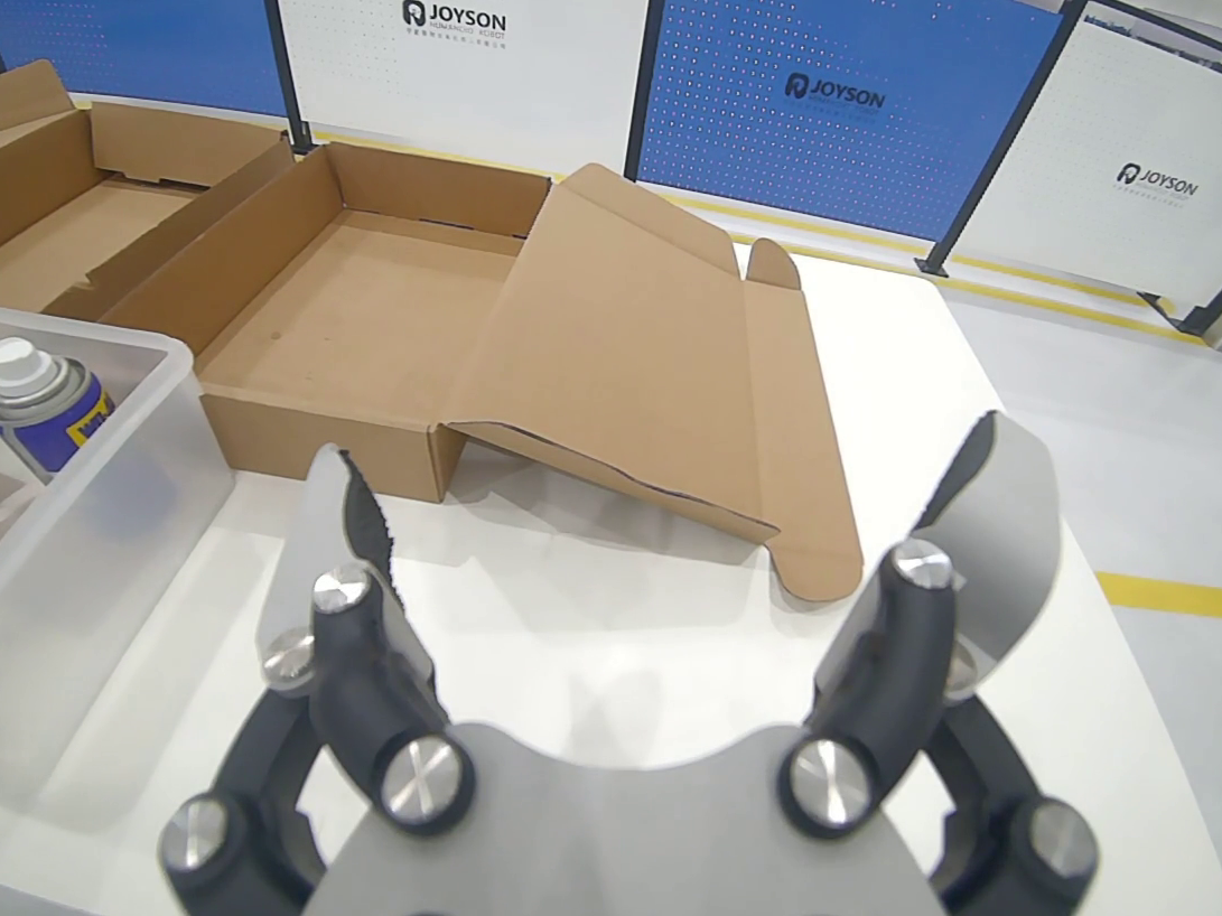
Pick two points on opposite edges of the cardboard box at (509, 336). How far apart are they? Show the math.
True size ~ 48.2 cm
Edges: (173, 259), (829, 411)
Size in the image = sqrt((829 - 173)**2 + (411 - 259)**2) = 673 px
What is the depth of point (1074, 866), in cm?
5.6
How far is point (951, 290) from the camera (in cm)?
232.1
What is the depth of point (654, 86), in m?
2.119
